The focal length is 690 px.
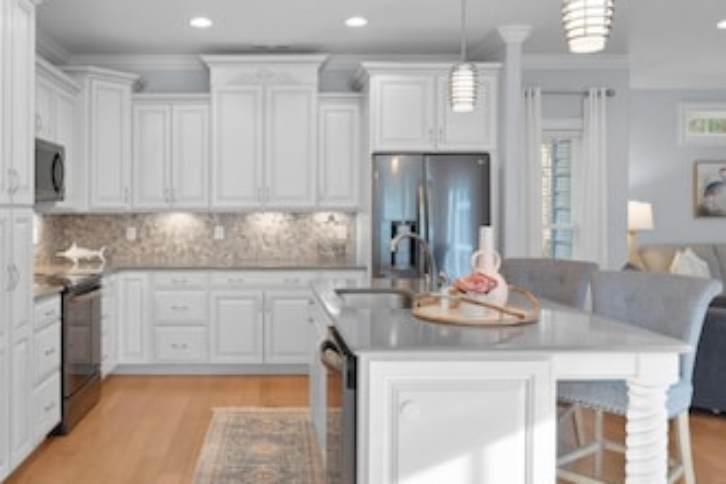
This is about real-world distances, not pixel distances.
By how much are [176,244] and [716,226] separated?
5639 millimetres

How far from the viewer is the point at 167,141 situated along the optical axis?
5.49m

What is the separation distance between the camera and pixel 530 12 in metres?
4.86

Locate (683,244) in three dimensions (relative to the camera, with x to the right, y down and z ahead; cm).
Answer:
(323, 1, 767)

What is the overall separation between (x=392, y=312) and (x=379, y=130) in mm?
2735

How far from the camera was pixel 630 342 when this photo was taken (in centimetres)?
236

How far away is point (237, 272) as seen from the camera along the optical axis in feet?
17.8

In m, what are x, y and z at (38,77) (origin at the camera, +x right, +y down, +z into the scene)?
(-2.19, -1.11, 4.33)

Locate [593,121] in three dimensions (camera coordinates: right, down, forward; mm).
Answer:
(1936, -1045, 6241)

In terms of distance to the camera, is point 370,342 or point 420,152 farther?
point 420,152

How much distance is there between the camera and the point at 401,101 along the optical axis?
540 cm

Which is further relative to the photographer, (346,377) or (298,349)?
(298,349)

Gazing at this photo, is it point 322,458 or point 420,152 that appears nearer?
point 322,458

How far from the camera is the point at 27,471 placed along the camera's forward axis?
131 inches

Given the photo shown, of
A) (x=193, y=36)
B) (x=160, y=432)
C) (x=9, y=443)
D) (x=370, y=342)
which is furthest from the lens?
(x=193, y=36)

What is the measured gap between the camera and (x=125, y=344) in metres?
5.30

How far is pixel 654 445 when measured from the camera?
2.42 metres

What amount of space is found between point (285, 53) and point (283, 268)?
179cm

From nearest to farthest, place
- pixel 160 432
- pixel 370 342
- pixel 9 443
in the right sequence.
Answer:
pixel 370 342
pixel 9 443
pixel 160 432

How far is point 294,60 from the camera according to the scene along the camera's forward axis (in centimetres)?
547

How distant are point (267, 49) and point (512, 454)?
4.32 m

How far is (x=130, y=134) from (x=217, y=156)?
75cm

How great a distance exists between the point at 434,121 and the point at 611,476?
2.82 m
